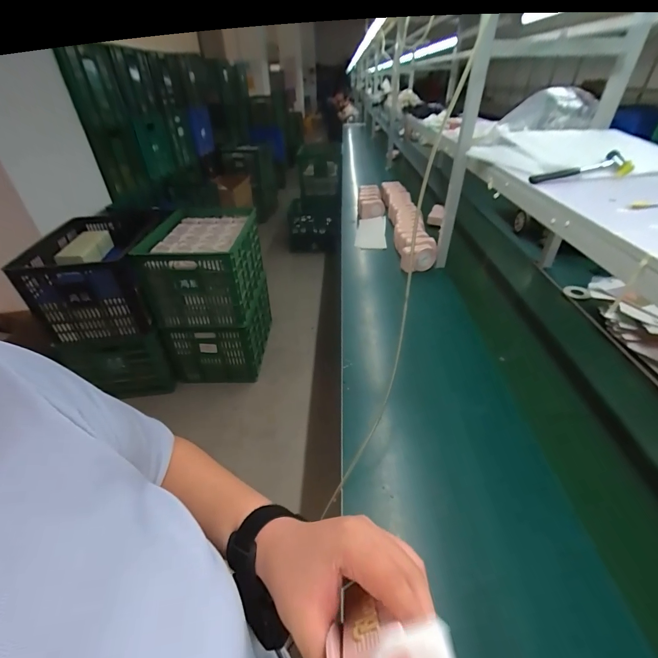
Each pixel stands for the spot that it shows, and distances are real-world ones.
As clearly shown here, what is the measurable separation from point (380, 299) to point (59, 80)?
2.112 metres

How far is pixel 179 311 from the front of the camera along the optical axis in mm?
1595

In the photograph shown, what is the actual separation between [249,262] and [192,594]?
1.671m

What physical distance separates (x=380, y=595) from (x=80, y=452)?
207 millimetres

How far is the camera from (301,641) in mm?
218

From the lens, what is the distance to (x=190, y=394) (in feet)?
5.836

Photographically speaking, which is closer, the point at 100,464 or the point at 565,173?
the point at 100,464

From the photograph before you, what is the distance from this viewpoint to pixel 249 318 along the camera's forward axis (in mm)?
1779

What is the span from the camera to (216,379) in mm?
1889

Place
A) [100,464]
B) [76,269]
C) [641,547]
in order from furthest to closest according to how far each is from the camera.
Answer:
[76,269] > [641,547] > [100,464]

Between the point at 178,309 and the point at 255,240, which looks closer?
the point at 178,309

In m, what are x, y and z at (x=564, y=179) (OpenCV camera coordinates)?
(0.549, -0.348, 0.782)

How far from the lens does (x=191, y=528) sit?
241 millimetres

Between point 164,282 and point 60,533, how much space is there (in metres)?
1.488

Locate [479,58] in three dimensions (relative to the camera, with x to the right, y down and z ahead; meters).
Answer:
(0.420, -0.757, 0.939)

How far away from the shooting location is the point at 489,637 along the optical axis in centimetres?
51.5

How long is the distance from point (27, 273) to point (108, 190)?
3.576 feet

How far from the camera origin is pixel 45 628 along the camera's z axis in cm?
15.0

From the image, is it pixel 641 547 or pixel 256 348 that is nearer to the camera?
pixel 641 547

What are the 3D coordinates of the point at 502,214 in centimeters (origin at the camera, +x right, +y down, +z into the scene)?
(82.0, -54.0, 158.9)

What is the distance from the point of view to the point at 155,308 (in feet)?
5.119

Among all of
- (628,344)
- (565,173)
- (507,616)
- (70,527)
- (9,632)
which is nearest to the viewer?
(9,632)

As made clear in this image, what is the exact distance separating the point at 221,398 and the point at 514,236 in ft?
5.595
